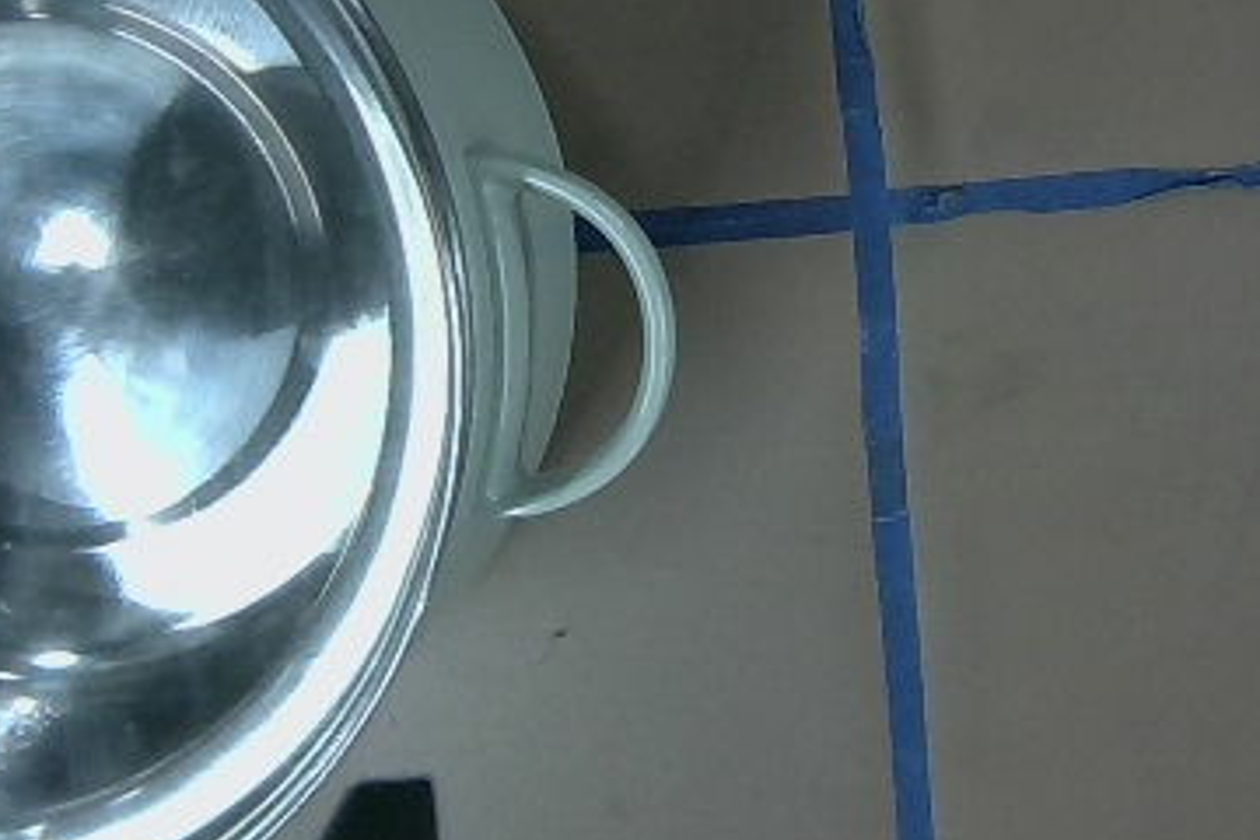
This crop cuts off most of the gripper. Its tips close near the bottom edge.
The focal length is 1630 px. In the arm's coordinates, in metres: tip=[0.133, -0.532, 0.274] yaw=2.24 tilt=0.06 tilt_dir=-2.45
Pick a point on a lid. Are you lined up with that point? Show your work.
Lid: pixel (68, 313)
Where the gripper would land: (852, 382)
Gap right in the picture: about -0.192 m
Gap up in the picture: about 0.027 m
Picture right, in the arm's axes = (cos(yaw), sin(yaw)) = (cos(2.24), sin(2.24)) = (-0.620, 0.784)
Picture up, in the arm's axes = (-sin(yaw), cos(yaw)) = (-0.784, -0.620)
Move = gap right * picture right + gap up * picture up = -0.192 * (-0.620, 0.784) + 0.027 * (-0.784, -0.620) = (0.098, -0.167) m
Goal = tip + move = (0.133, -0.532) + (0.098, -0.167) = (0.231, -0.699) m
Length of the move = sqrt(0.098^2 + (-0.167)^2) = 0.194 m
Lined up (within 0.02 m)? 0.194 >= 0.02, so no
